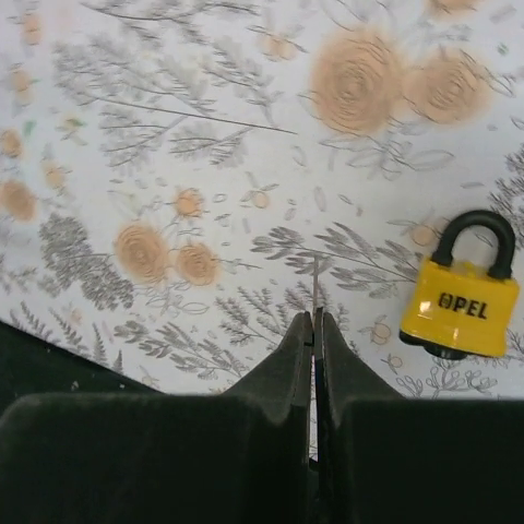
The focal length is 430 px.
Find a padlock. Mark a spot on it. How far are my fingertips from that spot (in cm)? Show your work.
Where the fingertips would meet: pixel (315, 322), depth ≈ 14.9 cm
Padlock: pixel (457, 316), depth ≈ 19.2 cm
Forward = object depth - fingertip depth = 19.2 - 14.9 = 4.3 cm
Right of the fingertips ≈ 6.3 cm
Down from the fingertips ≈ 0.3 cm
Distance = √(forward² + right² + down²) = √(4.3² + 6.3² + 0.3²) = 7.6 cm
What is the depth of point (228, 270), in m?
0.259
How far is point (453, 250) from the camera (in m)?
0.210
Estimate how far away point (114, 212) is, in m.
0.273
